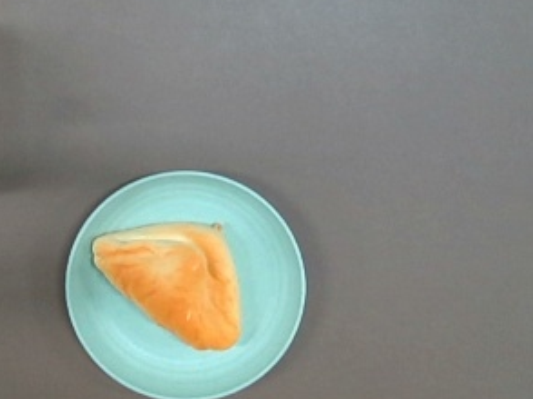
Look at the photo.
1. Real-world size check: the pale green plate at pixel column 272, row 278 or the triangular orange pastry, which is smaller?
the triangular orange pastry
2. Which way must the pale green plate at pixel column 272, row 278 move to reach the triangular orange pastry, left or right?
left
